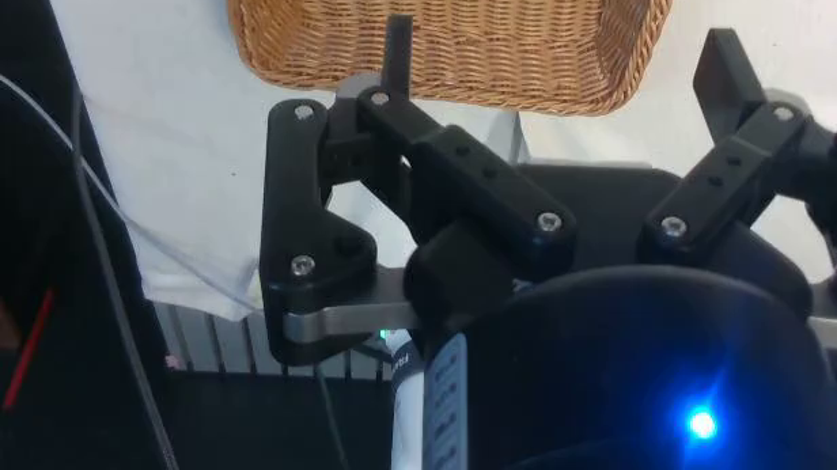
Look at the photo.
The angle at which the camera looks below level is 39 degrees.
